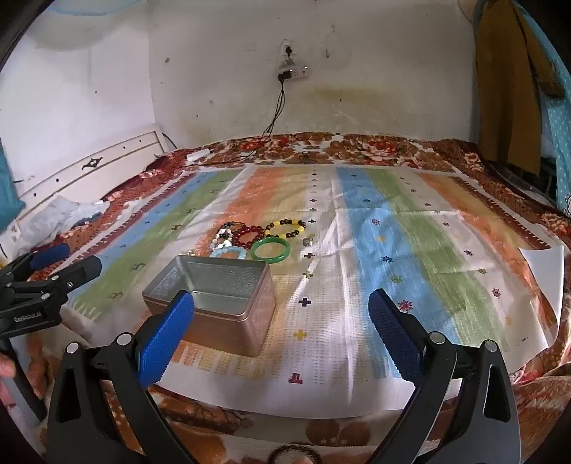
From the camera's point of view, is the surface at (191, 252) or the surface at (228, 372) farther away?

the surface at (191, 252)

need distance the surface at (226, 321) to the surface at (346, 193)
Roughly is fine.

~0.51 meters

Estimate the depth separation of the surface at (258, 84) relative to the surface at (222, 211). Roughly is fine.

~0.46 meters

